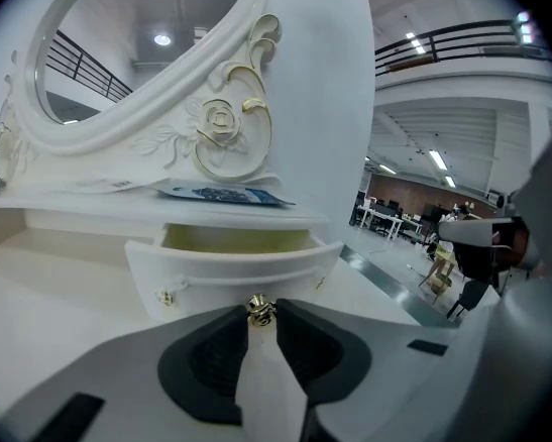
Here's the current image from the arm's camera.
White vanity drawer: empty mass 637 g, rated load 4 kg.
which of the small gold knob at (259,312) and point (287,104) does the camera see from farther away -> Point (287,104)
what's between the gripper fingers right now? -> a small gold-coloured knob
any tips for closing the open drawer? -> push its front gently and straight in
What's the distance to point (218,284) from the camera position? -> 3.7 in
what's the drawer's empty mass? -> 637 g
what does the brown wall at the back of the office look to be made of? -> It looks like brick.
